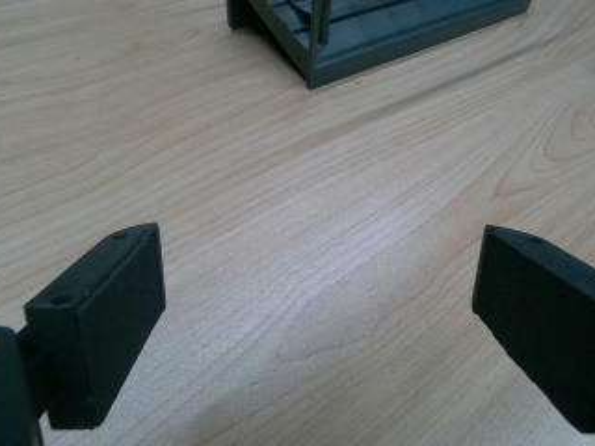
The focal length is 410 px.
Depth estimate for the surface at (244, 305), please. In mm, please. 144 millimetres
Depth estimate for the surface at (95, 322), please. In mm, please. 66 millimetres
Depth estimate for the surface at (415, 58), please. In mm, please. 271 millimetres
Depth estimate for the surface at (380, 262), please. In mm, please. 160 millimetres
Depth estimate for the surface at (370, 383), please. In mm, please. 130 millimetres
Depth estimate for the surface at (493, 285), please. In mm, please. 92 millimetres
